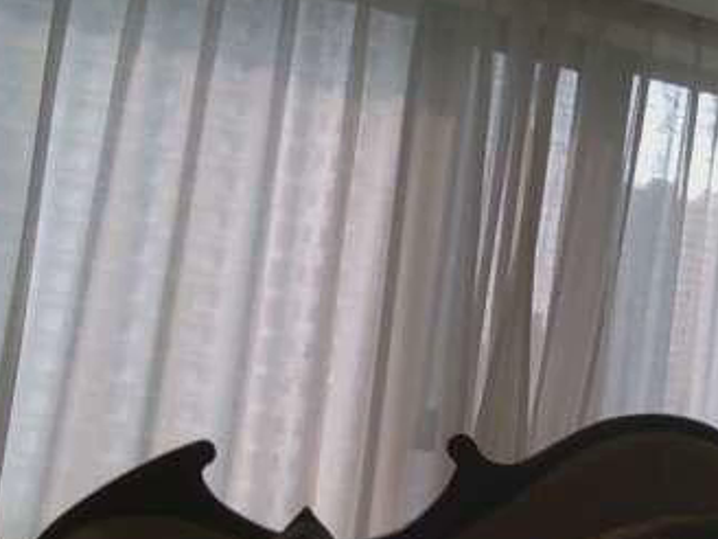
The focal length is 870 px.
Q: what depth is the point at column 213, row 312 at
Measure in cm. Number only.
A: 248.9
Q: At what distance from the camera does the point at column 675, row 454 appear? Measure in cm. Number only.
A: 190.8
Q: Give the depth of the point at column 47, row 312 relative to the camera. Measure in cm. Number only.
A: 243.8
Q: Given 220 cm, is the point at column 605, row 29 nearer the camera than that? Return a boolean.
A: false
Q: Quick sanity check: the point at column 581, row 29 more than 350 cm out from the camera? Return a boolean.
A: false
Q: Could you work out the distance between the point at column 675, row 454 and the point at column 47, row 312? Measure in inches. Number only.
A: 65.6
